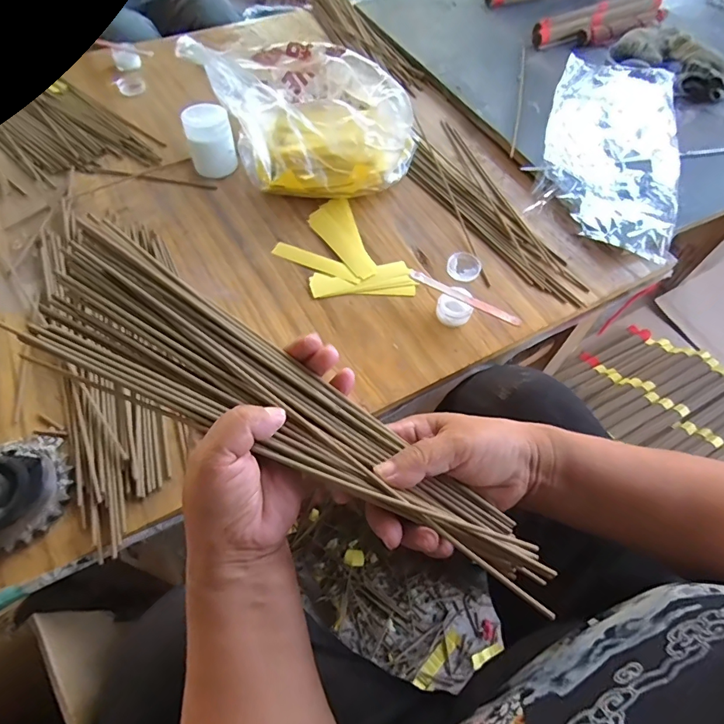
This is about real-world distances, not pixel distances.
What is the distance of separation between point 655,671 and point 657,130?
2.162ft

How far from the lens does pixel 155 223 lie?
0.52 m

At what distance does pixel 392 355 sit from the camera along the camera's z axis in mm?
445

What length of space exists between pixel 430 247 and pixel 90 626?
50.6 centimetres

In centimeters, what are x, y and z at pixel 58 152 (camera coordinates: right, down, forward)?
(-39.3, -27.2, 57.3)

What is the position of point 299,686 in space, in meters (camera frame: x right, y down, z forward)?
(-0.034, 0.180, 0.245)

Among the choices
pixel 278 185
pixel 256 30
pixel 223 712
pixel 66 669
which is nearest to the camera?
pixel 223 712

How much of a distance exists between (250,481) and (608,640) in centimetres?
20.1

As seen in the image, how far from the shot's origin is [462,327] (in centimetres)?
46.7

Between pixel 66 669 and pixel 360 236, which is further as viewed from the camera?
pixel 360 236

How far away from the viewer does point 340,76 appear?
0.54m

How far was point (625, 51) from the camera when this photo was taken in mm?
695

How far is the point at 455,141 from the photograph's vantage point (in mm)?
624

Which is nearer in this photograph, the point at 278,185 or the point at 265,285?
the point at 265,285

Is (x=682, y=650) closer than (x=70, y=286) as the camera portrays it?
Yes

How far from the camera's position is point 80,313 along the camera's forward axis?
10.27 inches

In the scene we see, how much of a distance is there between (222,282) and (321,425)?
0.27 m

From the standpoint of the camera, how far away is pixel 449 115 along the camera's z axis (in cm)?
65.2

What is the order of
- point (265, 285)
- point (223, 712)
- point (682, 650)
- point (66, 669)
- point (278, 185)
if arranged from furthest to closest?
1. point (278, 185)
2. point (265, 285)
3. point (66, 669)
4. point (223, 712)
5. point (682, 650)

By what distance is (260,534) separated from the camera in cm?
24.8

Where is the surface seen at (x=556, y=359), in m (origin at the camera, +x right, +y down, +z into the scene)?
(0.390, -0.005, 0.884)

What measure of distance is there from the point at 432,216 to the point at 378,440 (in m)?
0.36

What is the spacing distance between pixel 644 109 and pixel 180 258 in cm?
65.9
